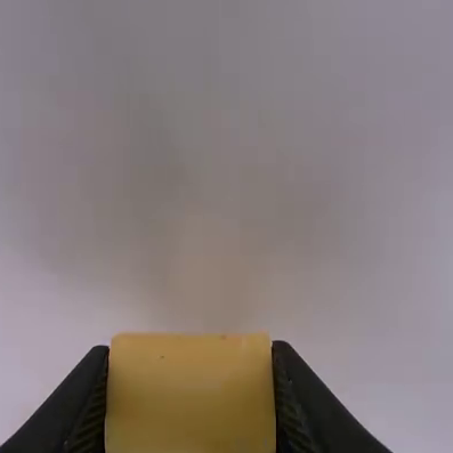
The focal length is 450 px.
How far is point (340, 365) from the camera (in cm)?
13.9
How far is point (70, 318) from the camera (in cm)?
14.0
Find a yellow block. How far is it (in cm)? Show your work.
Pixel: (188, 397)
Edge pixels: (107, 404), (273, 404)
Span in the image = 273 - 107 = 166 px
True span ≈ 3.0 cm
Depth = focal length * true span / span in the image = 450 * 3.0 / 166 = 8.1 cm
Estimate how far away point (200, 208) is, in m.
0.114
